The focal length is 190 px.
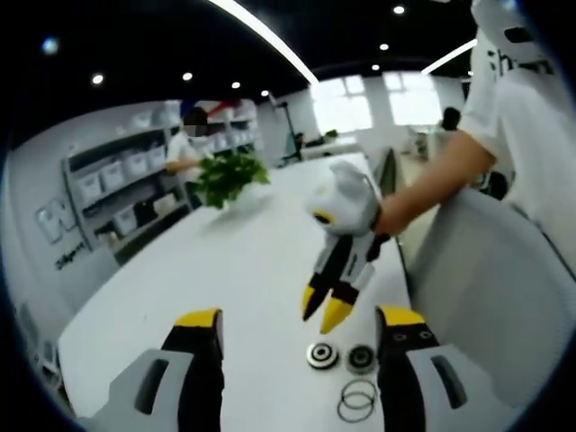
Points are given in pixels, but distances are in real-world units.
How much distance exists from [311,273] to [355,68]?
530.4 centimetres

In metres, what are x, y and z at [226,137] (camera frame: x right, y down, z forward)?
(-1.283, -1.586, 3.205)

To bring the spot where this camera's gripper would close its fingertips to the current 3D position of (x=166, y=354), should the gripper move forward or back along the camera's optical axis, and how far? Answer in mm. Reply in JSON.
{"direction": "back", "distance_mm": 64}

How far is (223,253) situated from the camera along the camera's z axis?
0.579 m

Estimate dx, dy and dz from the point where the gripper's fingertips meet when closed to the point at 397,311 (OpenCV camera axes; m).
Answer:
(0.058, -0.005, -0.023)

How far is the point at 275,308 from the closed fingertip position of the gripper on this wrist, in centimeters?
24.2

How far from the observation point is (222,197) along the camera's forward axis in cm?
80.3

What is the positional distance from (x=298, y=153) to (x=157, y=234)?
7.254 feet

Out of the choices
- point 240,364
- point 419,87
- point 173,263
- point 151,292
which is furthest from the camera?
point 419,87

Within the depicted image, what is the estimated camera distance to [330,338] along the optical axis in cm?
24.5

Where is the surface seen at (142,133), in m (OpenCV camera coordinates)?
(-1.791, -1.035, 1.547)

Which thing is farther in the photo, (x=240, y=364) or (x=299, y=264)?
(x=299, y=264)

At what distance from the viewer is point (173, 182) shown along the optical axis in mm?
2546

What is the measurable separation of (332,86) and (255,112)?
6.882 feet

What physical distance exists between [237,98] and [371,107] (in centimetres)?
327.5

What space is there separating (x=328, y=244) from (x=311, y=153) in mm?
3201

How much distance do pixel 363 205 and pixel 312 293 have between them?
0.129 m

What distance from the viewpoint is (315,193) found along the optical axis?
0.225 meters

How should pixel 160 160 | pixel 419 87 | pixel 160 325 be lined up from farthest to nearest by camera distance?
1. pixel 419 87
2. pixel 160 160
3. pixel 160 325

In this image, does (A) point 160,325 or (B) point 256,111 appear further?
(B) point 256,111

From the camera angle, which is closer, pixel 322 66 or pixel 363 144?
pixel 322 66

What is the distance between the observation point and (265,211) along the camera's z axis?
0.826m

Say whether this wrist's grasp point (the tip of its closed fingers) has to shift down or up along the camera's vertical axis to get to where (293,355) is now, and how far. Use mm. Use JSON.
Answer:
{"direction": "down", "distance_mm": 140}

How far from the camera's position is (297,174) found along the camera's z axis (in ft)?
4.681

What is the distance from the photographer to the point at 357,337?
23.3 centimetres

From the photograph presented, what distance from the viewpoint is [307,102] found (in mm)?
4348

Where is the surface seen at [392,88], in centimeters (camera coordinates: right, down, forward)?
(246.3, -331.8, 346.0)
